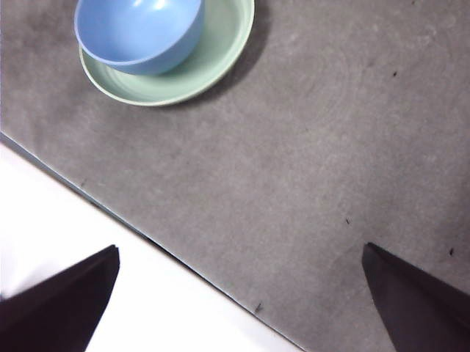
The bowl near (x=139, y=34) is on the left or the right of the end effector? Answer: left
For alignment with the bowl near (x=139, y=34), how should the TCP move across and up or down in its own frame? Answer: 11.6 cm left, then 8.5 cm up
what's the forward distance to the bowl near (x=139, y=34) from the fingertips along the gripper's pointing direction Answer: 31.2 cm
